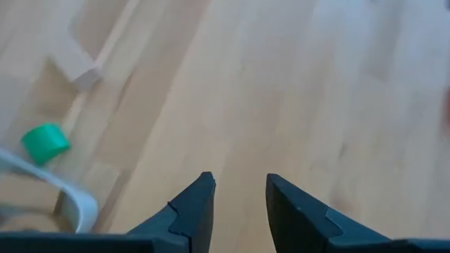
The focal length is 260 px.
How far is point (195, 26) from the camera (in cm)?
34.2
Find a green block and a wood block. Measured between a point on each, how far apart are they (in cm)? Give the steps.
Green block: at (44, 142), depth ≈ 26.4 cm
Wood block: at (17, 193), depth ≈ 24.9 cm
Offset in the image plane ≈ 5.4 cm
Depth offset = 26.4 - 24.9 = 1.5 cm
Total distance = √(offset in the image plane² + depth offset²) = √(5.4² + 1.5²) = 5.6 cm
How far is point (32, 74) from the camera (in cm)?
29.2
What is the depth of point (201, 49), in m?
0.337
